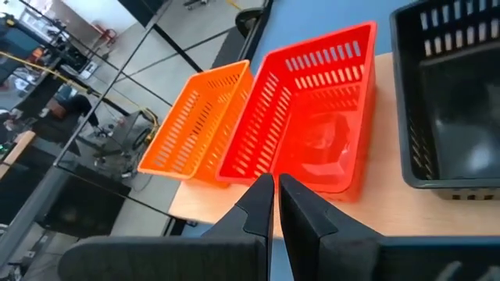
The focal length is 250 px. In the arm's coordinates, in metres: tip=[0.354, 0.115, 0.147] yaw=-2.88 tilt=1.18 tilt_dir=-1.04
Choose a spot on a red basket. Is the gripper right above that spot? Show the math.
Red basket: at (301, 135)
Spot straight below the gripper: (349, 257)
Gap right in the picture ≈ -0.018 m
Gap up in the picture ≈ 0.125 m
Picture right, in the arm's axes = (cos(yaw), sin(yaw)) = (cos(-2.88), sin(-2.88)) = (-0.966, -0.259)
Picture up, in the arm's axes = (-sin(yaw), cos(yaw)) = (0.259, -0.966)
Move = gap right × picture right + gap up × picture up = -0.018 × (-0.966, -0.259) + 0.125 × (0.259, -0.966) = (0.050, -0.116) m
Goal = tip + move = (0.354, 0.115) + (0.050, -0.116) = (0.404, -0.001) m
Distance to move = √(0.050² + (-0.116)²) = 0.126 m
Lined up (within 0.02 m)? 0.126 ≥ 0.02, so no
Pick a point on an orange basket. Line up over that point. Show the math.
Orange basket: at (184, 151)
Spot straight below the gripper: (349, 257)
Gap right in the picture ≈ -0.172 m
Gap up in the picture ≈ 0.160 m
Picture right, in the arm's axes = (cos(yaw), sin(yaw)) = (cos(-2.88), sin(-2.88)) = (-0.966, -0.259)
Picture up, in the arm's axes = (-sin(yaw), cos(yaw)) = (0.259, -0.966)
Move = gap right × picture right + gap up × picture up = -0.172 × (-0.966, -0.259) + 0.160 × (0.259, -0.966) = (0.208, -0.110) m
Goal = tip + move = (0.354, 0.115) + (0.208, -0.110) = (0.562, 0.005) m
Distance to move = √(0.208² + (-0.110)²) = 0.235 m
Lined up already (within 0.02 m)? 0.235 ≥ 0.02, so no
